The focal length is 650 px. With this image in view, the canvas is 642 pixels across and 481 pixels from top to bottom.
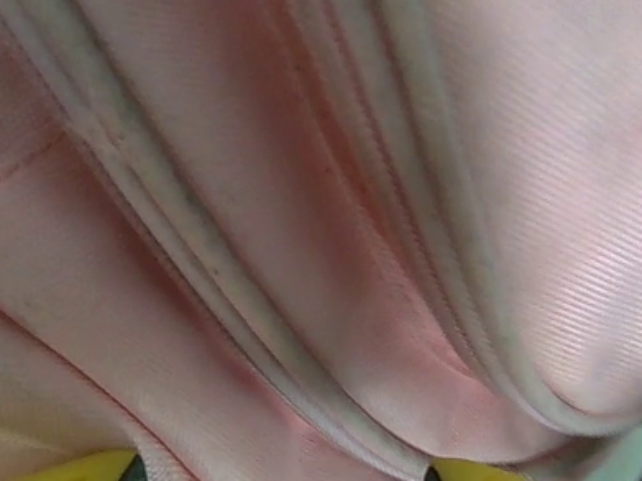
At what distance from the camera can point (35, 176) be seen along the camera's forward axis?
0.08m

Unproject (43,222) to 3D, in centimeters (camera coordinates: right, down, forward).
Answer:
(-3.6, -0.2, 8.2)

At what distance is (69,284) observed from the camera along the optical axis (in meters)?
0.09

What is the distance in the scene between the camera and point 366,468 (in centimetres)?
11.4

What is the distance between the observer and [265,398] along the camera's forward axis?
102mm

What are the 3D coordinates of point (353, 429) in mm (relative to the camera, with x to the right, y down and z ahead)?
(5, 31, 105)

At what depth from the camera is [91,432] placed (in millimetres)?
87

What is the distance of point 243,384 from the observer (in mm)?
100

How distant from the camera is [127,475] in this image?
0.08 meters

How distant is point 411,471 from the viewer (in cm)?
11.4

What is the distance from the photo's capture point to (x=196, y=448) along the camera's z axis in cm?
9.4

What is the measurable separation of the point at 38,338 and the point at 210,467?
32 millimetres

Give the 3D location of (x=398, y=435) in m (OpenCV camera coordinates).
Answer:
(0.013, 0.033, 0.110)
